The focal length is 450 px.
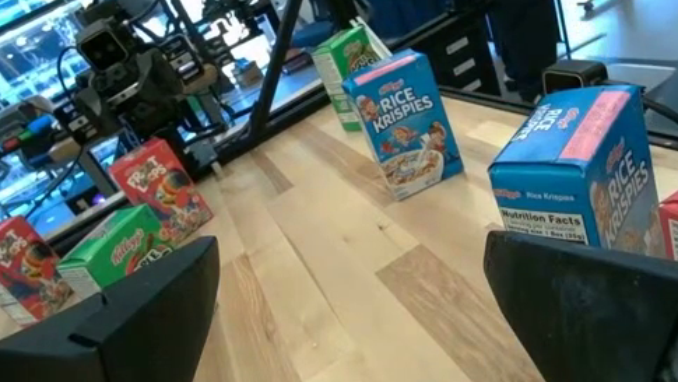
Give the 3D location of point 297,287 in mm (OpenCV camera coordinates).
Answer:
(-38, 85, 400)

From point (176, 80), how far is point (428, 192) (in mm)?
342

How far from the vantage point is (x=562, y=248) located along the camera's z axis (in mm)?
87

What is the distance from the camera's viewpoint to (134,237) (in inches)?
16.32

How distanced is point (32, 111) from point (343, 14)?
11.713ft

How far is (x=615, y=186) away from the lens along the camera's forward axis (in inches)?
8.08

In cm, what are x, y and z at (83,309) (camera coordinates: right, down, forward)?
(-3.9, 1.8, 6.7)

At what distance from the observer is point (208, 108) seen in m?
2.23

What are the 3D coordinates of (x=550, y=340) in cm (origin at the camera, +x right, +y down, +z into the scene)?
(3.9, 2.8, 8.7)

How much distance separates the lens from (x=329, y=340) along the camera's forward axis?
0.33 meters

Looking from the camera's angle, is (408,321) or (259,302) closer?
(408,321)

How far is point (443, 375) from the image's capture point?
0.890 feet

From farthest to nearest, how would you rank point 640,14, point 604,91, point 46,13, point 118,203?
point 46,13 > point 640,14 > point 118,203 > point 604,91

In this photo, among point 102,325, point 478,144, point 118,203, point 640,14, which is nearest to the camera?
point 102,325

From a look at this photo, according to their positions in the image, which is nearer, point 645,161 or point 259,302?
point 645,161

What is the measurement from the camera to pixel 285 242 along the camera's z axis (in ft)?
1.55

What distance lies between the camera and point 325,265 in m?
0.41

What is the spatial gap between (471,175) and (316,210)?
16.9 centimetres

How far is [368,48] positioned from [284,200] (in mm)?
242

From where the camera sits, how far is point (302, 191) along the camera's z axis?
1.856 feet

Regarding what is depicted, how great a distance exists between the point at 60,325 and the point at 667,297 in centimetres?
8.5

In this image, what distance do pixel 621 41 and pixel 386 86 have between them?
2689mm
